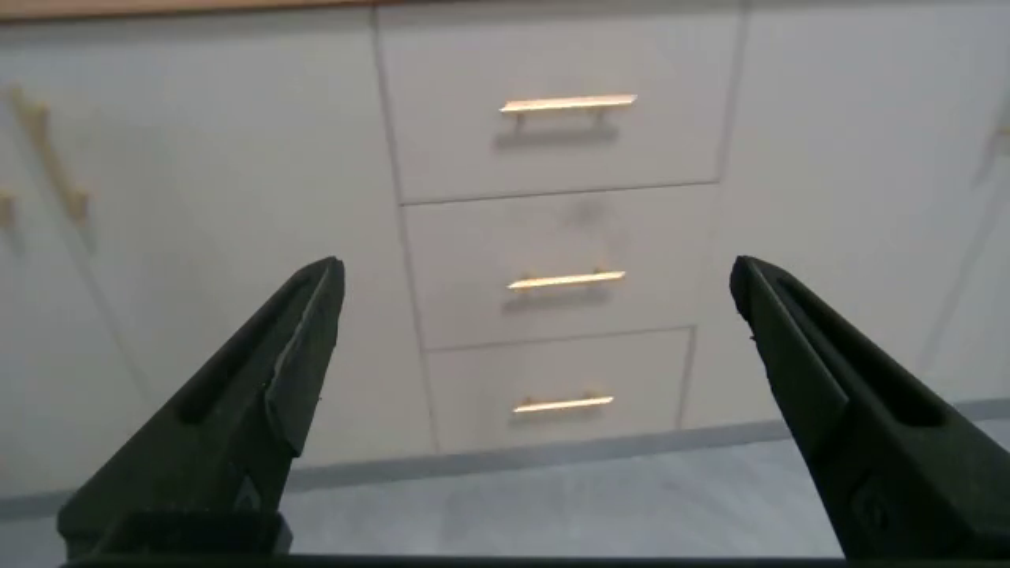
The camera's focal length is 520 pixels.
(1) Could you tell me how long the drawers seen at (562, 251) is in the real world?
Solution: 40.9 centimeters.
(2) The drawers seen at (562, 251) — depth?
Solution: 70.4 centimeters.
